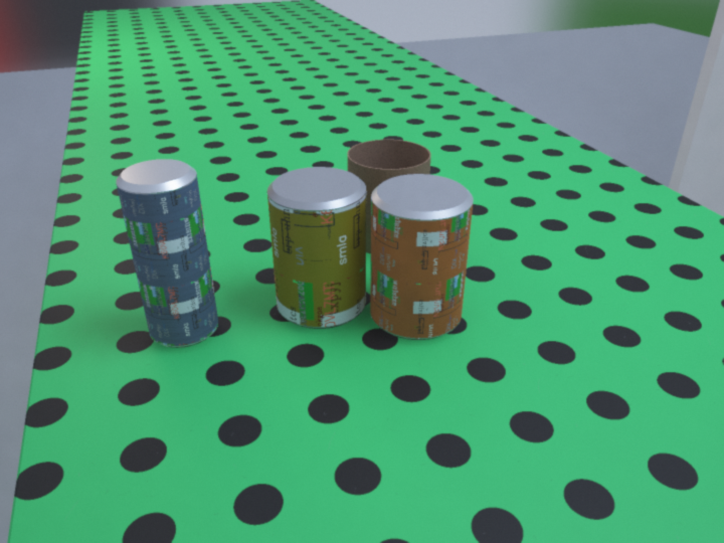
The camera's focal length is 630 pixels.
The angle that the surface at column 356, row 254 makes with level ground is 90 degrees.
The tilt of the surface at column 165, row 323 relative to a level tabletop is 90 degrees.
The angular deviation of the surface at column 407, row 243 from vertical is 0 degrees.
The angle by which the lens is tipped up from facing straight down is 59 degrees.
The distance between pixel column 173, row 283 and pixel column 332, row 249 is 0.115 meters.
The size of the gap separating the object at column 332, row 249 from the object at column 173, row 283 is 0.048 meters.
